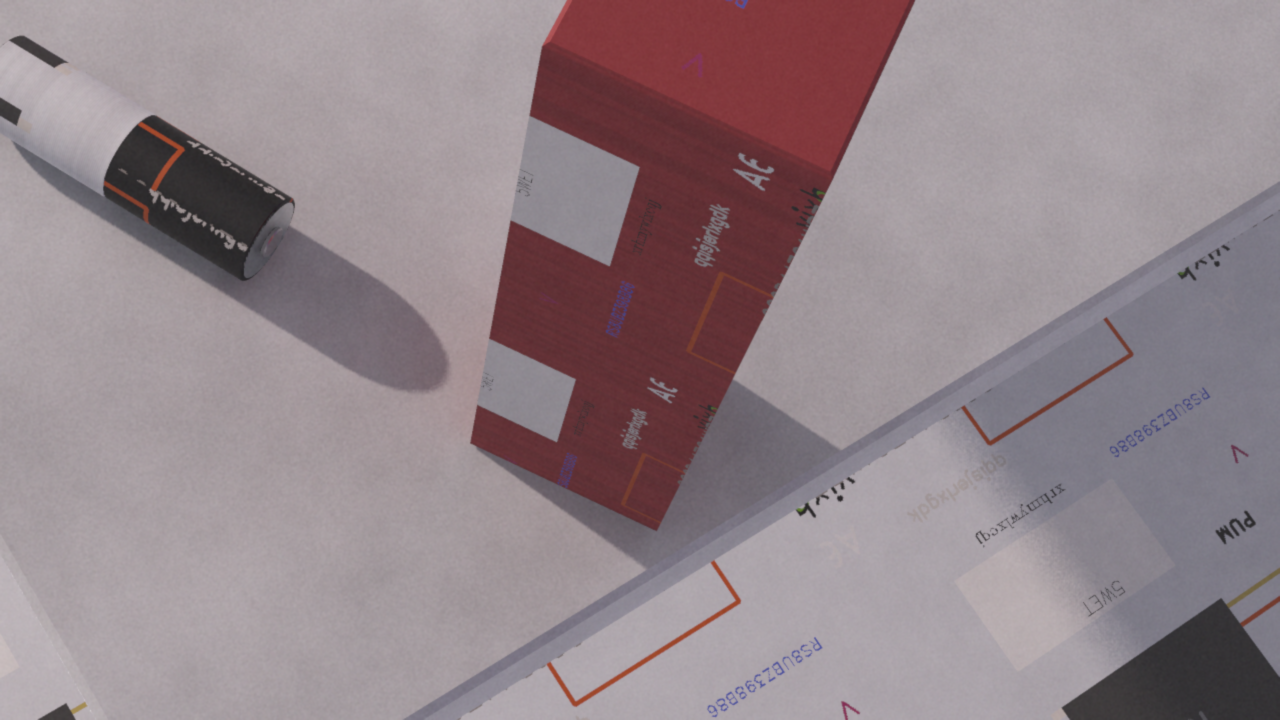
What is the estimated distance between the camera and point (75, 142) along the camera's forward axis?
450 mm

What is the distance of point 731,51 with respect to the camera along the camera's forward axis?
0.976ft

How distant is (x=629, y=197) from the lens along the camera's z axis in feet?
1.061

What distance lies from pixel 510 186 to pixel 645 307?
0.132 meters

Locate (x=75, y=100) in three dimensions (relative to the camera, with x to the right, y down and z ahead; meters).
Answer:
(-0.120, -0.055, 0.451)

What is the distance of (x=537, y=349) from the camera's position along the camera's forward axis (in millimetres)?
393

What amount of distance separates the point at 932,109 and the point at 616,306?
0.167m

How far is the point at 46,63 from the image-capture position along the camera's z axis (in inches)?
17.90

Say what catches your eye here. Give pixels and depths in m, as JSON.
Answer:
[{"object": "battery", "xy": [139, 160], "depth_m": 0.449}]

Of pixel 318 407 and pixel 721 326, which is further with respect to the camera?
pixel 318 407

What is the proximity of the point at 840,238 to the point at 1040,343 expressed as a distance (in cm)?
5.3

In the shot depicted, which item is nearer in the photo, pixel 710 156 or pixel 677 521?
pixel 710 156

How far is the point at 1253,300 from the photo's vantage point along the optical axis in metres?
1.297

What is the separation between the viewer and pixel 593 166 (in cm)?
32.0

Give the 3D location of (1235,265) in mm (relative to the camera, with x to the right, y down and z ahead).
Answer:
(367, -58, 1304)

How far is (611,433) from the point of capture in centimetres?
41.5

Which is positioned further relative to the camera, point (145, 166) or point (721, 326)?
point (145, 166)

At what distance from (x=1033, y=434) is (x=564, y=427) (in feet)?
2.818
